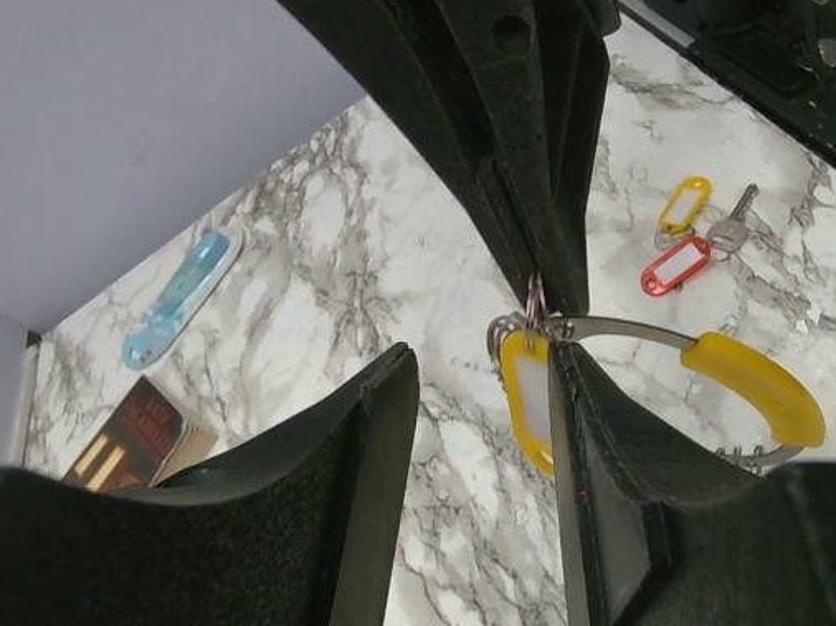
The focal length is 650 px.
**Question:** After rotating the image 180 degrees, is the small silver key located at (729, 235) on the right or left of the yellow tag located at (524, 360)?
a. right
b. left
**Answer:** b

**Question:** Nudging the curved yellow plastic segment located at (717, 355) so it sits nearer the image's vertical centre line means moving it which way, right or left?
a. left
b. right
**Answer:** a

**Question:** If this photo were mirrored left to right, would the curved yellow plastic segment end up on the right half?
a. no
b. yes
**Answer:** a

**Question:** Starting your eye at the yellow tag located at (524, 360) in the image and moving it to the small silver key located at (729, 235), does your gaze move right or left?
a. left
b. right
**Answer:** b

**Question:** With y measured downward from the top of the image, whose center has the lower y number, the yellow tag located at (524, 360) or the small silver key located at (729, 235)?
a. the yellow tag
b. the small silver key
**Answer:** b

